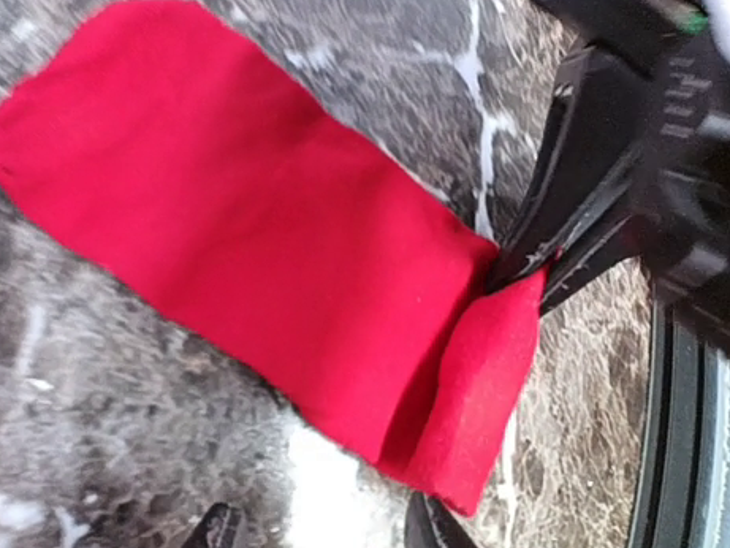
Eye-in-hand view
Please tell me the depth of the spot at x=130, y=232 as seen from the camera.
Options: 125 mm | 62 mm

125 mm

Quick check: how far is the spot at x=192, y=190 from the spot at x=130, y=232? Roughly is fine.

20 mm

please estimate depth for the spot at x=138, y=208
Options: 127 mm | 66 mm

127 mm

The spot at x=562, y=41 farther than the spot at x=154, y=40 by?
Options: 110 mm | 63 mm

110 mm

